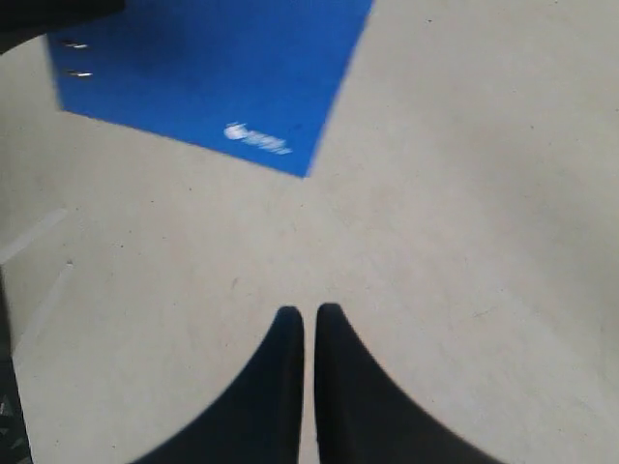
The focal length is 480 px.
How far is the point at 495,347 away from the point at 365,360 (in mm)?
311

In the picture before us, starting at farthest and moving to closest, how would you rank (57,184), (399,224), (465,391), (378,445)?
(57,184) > (399,224) > (465,391) > (378,445)

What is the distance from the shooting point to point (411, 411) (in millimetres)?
72

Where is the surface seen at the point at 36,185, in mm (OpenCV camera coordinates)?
(-344, -33, 609)

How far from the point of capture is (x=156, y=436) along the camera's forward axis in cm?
41.7

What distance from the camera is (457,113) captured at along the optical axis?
0.462 m

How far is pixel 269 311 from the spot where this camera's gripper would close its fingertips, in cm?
32.1

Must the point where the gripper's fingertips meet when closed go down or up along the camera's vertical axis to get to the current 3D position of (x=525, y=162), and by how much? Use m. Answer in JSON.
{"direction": "up", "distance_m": 0.074}

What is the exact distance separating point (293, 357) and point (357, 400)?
0.060ft

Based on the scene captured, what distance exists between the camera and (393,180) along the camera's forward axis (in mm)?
452

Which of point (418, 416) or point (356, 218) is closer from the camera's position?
point (418, 416)

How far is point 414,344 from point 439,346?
0.019 m

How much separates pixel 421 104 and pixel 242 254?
23.3 centimetres

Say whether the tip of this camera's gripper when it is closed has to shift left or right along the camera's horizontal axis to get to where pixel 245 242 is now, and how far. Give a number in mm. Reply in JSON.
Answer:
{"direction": "left", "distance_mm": 62}

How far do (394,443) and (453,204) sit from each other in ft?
1.246

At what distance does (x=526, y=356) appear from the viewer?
354mm

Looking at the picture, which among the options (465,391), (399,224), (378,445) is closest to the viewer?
(378,445)

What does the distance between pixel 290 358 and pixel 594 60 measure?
0.472 metres

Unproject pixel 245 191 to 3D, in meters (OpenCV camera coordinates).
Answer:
(-0.066, -0.021, 0.501)

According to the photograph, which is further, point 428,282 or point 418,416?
point 428,282

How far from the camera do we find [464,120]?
17.96 inches

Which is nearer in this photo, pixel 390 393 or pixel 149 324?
pixel 390 393

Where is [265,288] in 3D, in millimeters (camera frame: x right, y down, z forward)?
(-40, 72, 445)

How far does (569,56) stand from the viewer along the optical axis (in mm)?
452

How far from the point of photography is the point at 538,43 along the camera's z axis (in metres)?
0.469

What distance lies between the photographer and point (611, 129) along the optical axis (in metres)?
0.408

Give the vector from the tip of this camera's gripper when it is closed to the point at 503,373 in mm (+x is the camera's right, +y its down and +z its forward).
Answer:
(144, 87, 233)
